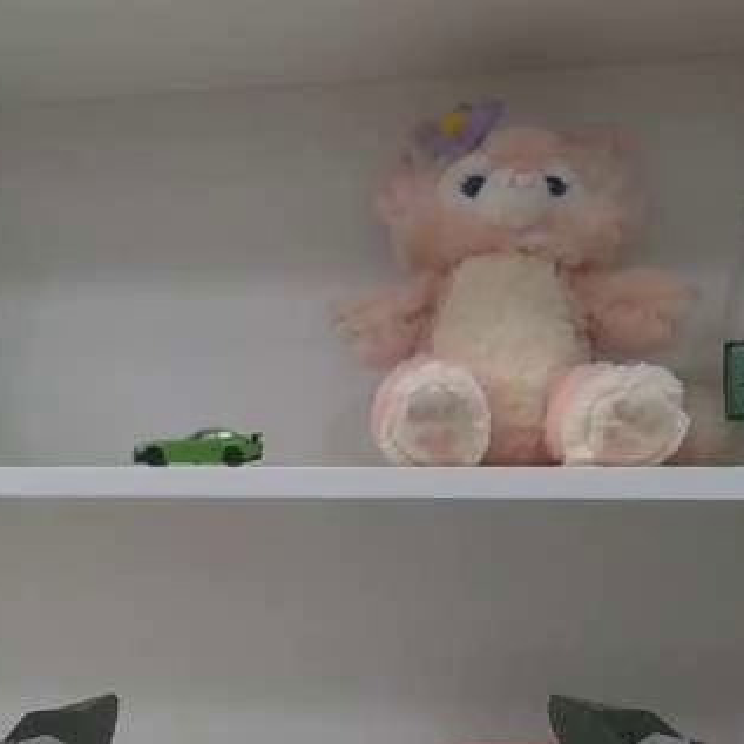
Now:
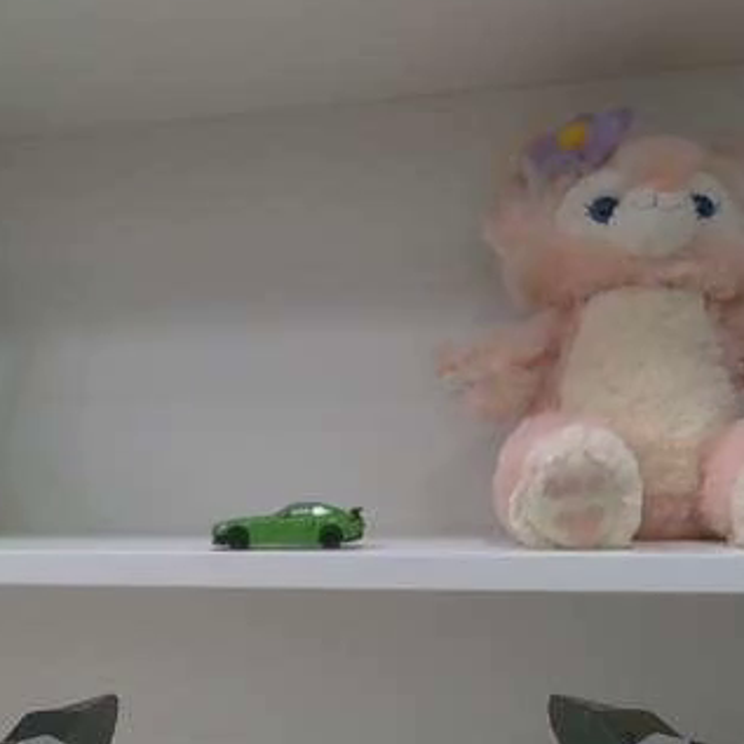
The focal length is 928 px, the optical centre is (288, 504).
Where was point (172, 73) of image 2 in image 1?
[104, 55]
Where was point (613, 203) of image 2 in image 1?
[481, 181]
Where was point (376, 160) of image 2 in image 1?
[287, 139]
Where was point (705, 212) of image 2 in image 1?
[557, 191]
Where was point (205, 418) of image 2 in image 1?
[133, 367]
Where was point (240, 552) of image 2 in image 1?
[157, 468]
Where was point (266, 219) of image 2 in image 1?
[189, 189]
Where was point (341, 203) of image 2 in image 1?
[256, 176]
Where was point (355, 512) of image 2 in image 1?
[255, 437]
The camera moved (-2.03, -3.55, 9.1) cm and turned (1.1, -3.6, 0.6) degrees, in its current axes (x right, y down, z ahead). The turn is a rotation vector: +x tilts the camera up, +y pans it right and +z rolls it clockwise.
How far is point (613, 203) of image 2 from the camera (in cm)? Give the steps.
In image 1: (481, 181)
Lens distortion: small
Without the rotation = (481, 181) rotated by (-1.1, 3.6, -0.6) degrees = (538, 194)
Disparity in x = 538 − 613 = -75 px
Pixels from centre = 538 − 288 = 250 px
Depth = (focal length × move right − pixels from centre × move ahead) ÷ disparity = (928 × (-2.03) − 250 × 9.1) ÷ (-75) = (-1883.84 − 2275) ÷ (-75) = -4158.84 ÷ (-75) = 55.5 cm
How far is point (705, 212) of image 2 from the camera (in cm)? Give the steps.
In image 1: (557, 191)
Lens distortion: small
Without the rotation = (557, 191) rotated by (-1.1, 3.6, -0.6) degrees = (616, 201)
Disparity in x = 616 − 705 = -89 px
Pixels from centre = 616 − 288 = 328 px
Depth = (focal length × move right − pixels from centre × move ahead) ÷ disparity = (928 × (-2.03) − 328 × 9.1) ÷ (-89) = (-1883.84 − 2984.8) ÷ (-89) = -4868.64 ÷ (-89) = 54.7 cm
